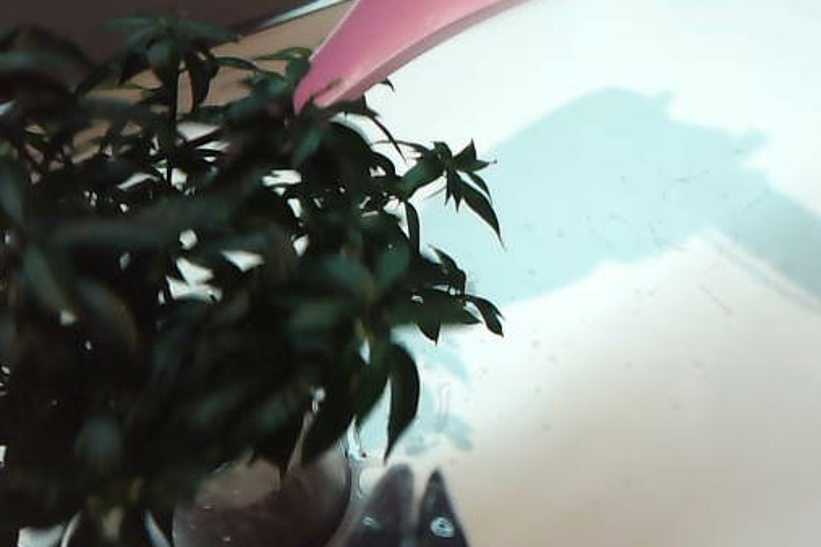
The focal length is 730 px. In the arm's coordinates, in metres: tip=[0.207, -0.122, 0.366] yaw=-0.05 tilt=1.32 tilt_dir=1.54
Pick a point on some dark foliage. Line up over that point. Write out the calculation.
Dark foliage: at (201, 300)
Going straight down, the gripper lands: below the picture
Gap right in the picture: about -0.081 m
Gap up in the picture: about 0.091 m
Picture right, in the arm's axes = (cos(yaw), sin(yaw)) = (cos(-0.05), sin(-0.05)) = (0.999, -0.050)
Picture up, in the arm's axes = (-sin(yaw), cos(yaw)) = (0.050, 0.999)
Move = gap right * picture right + gap up * picture up = -0.081 * (0.999, -0.050) + 0.091 * (0.050, 0.999) = (-0.076, 0.095) m
New position = tip + move = (0.207, -0.122) + (-0.076, 0.095) = (0.131, -0.027) m
Distance to move = sqrt((-0.076)^2 + 0.095^2) = 0.122 m
Lined up already (within 0.02 m)? 0.122 >= 0.02, so no
